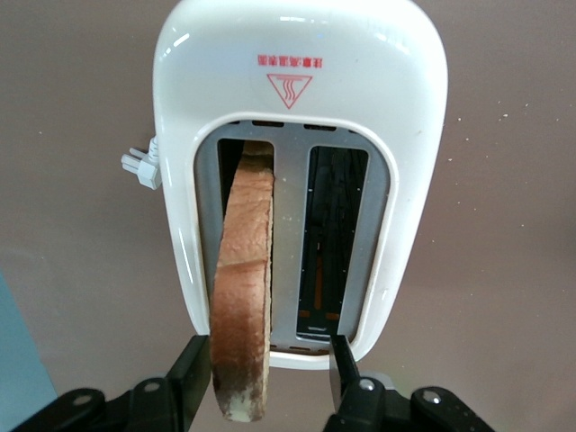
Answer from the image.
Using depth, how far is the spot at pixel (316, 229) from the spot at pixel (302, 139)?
About 2 inches apart.

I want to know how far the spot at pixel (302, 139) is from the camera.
About 6 inches from the camera.

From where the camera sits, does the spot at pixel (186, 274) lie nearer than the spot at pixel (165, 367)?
yes

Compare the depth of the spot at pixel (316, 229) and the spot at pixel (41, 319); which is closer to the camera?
That would be the spot at pixel (316, 229).

